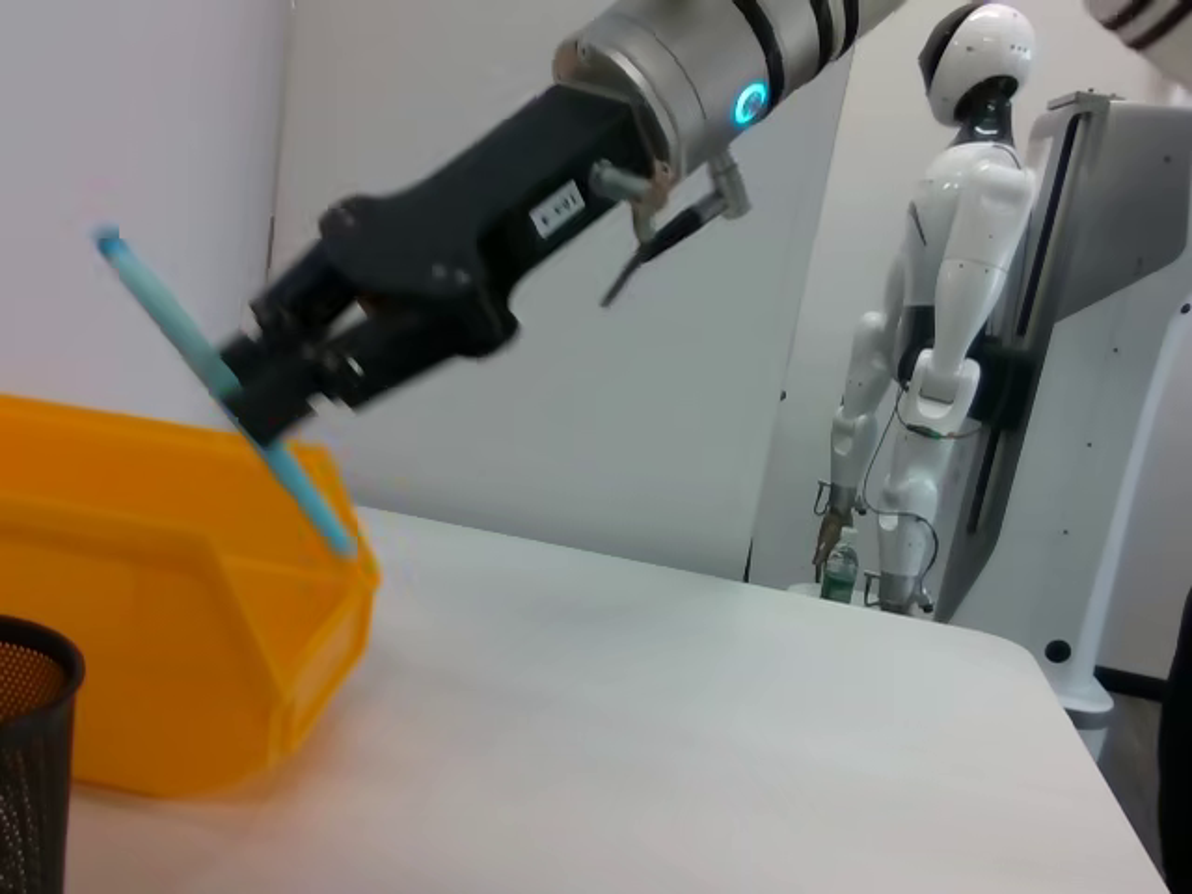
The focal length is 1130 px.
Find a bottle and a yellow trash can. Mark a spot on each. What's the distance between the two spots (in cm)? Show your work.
Bottle: pixel (842, 567), depth ≈ 220.2 cm
Yellow trash can: pixel (155, 544), depth ≈ 41.3 cm
Offset in the image plane ≈ 68.4 cm
Depth offset = 220.2 - 41.3 = 178.9 cm
Straight-line distance = √(offset in the image plane² + depth offset²) = √(68.4² + 178.9²) = 191.5 cm
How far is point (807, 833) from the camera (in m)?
0.506
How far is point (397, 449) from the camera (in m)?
0.880
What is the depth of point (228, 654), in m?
0.423
